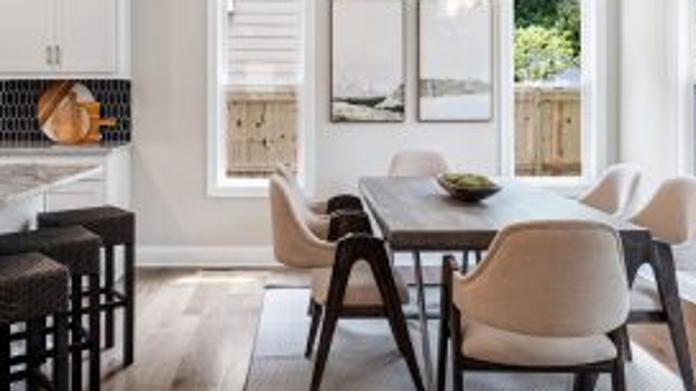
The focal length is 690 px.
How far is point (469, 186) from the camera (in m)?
3.146
